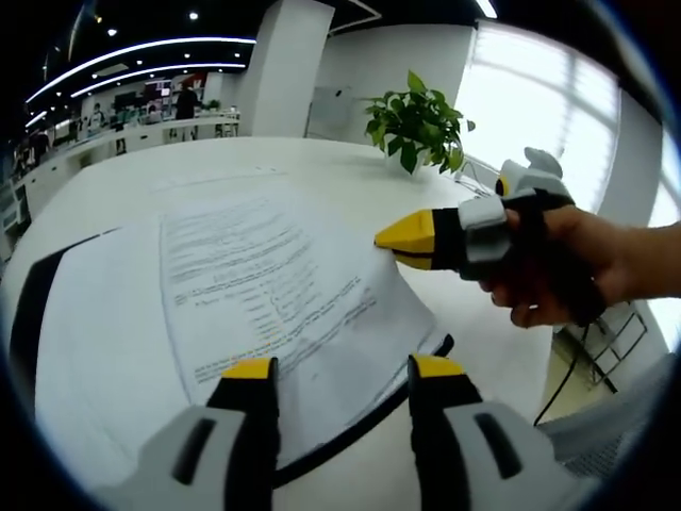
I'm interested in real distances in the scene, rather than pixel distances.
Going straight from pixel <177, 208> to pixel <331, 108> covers 3.269 meters.
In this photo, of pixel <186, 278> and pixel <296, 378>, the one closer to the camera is pixel <296, 378>.
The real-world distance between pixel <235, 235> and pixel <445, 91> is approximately 2.567 meters.
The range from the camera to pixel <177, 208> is 0.254 meters.
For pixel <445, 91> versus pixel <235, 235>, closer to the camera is pixel <235, 235>.
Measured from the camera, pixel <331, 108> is 2.769 meters away.
